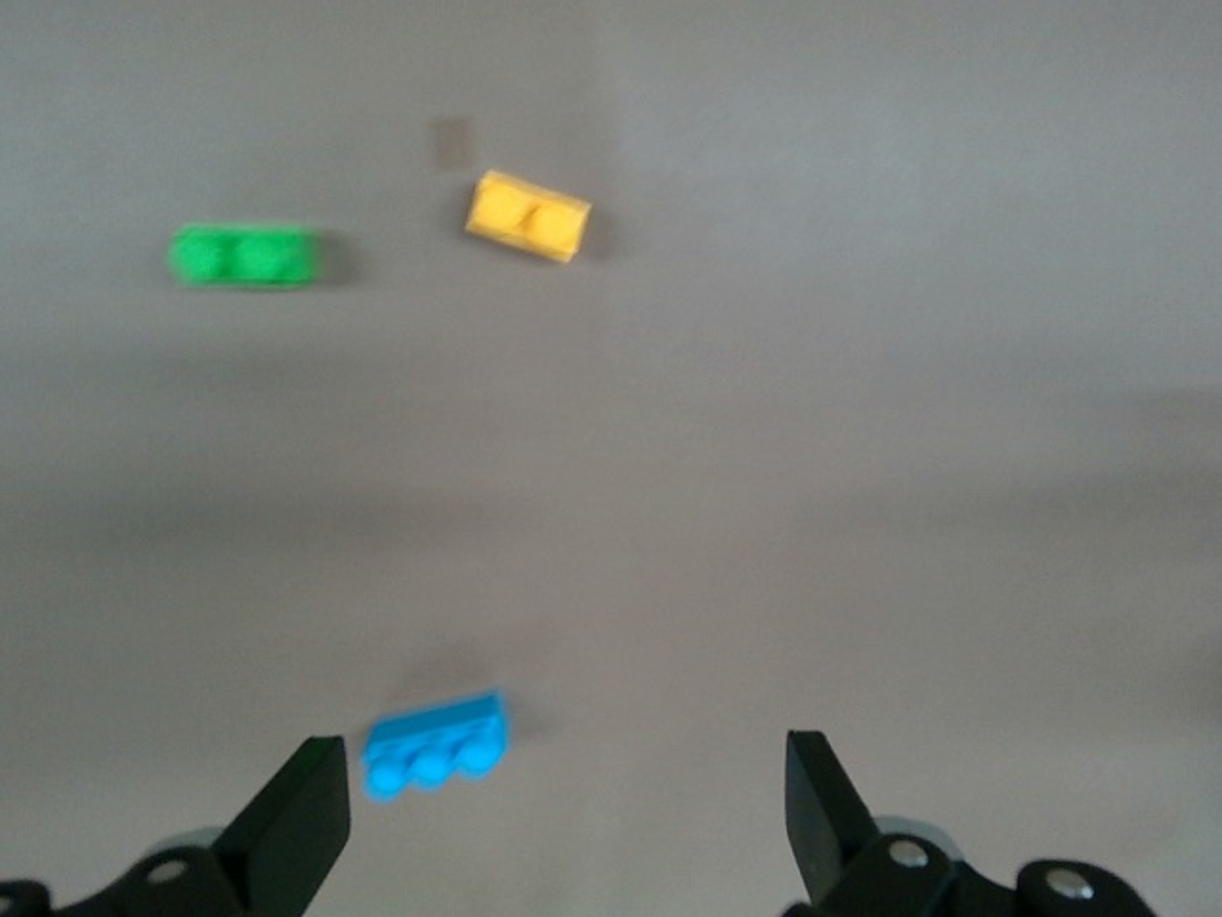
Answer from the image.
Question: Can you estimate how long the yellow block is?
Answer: 63 mm

